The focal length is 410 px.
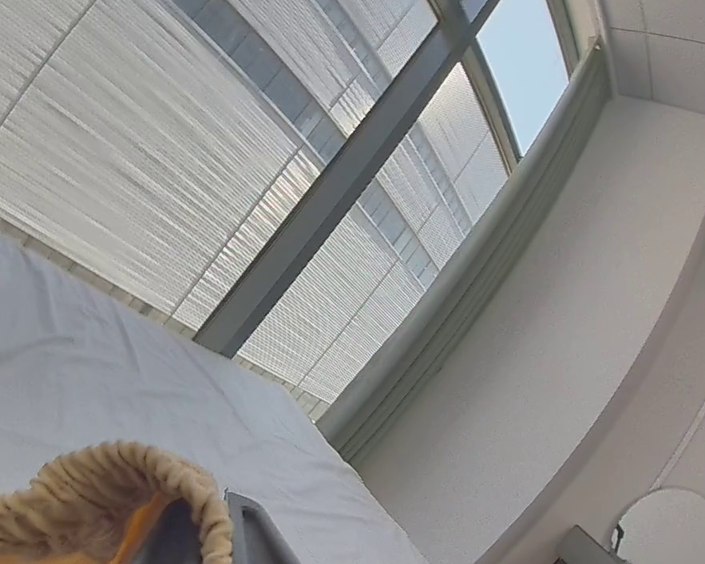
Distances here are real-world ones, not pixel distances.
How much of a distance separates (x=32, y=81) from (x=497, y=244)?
2003 millimetres

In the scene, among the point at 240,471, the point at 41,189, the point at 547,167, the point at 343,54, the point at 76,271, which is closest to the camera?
the point at 240,471

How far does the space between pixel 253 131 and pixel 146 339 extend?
756mm

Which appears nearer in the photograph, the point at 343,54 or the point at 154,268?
the point at 154,268

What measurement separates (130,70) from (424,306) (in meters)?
1.530

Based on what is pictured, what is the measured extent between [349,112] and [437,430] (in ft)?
4.906

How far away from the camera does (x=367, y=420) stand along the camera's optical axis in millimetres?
1973

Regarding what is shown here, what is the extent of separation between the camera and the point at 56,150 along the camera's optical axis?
876 millimetres

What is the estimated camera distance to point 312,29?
50.40 inches

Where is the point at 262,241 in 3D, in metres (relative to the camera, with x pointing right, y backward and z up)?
(-0.322, -1.482, 0.147)

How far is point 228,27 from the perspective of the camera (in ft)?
3.564

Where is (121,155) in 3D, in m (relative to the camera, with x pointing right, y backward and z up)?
(-0.631, -1.013, 0.370)

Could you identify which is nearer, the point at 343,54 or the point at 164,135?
the point at 164,135

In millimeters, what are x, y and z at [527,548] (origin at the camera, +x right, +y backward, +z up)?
(1089, -2157, -1458)

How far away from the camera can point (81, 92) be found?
0.870 m

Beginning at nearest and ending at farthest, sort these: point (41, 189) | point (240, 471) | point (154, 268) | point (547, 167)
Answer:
1. point (240, 471)
2. point (41, 189)
3. point (154, 268)
4. point (547, 167)

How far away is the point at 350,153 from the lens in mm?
1535

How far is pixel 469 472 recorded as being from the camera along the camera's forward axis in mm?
1872

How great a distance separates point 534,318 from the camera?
2.112 m

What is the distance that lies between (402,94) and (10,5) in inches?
52.66

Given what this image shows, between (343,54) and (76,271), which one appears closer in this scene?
(76,271)

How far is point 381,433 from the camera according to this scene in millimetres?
2043

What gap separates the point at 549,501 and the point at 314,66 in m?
2.323
